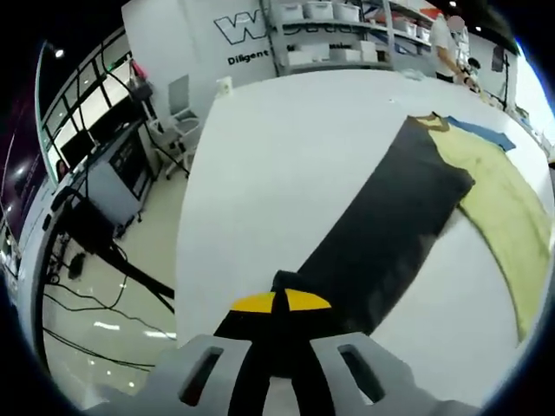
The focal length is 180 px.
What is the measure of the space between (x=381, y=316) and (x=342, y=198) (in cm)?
12.0

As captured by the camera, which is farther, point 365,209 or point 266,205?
point 266,205

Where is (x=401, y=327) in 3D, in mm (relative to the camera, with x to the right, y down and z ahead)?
(87, 87, 92)

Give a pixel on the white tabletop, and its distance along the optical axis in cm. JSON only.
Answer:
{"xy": [286, 156], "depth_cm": 24.8}

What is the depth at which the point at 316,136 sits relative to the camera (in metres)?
0.272

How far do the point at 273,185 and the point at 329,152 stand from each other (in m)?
0.092

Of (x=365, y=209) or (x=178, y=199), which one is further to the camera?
(x=178, y=199)

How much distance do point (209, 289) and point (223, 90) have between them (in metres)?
0.765

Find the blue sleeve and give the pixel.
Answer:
(486, 134)

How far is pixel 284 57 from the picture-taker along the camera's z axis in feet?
5.003

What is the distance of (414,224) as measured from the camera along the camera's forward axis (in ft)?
0.461

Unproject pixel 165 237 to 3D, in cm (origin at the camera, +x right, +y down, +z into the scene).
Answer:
(-92.4, 24.3, 124.7)

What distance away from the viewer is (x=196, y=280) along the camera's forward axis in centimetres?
15.0

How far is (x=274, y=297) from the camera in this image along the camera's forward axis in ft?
0.314

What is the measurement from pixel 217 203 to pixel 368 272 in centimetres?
17.8

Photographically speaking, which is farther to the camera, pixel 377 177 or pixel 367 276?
pixel 377 177

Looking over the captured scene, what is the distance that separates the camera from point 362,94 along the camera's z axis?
0.402 metres

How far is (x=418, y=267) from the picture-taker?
0.381ft

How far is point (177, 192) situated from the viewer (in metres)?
1.576
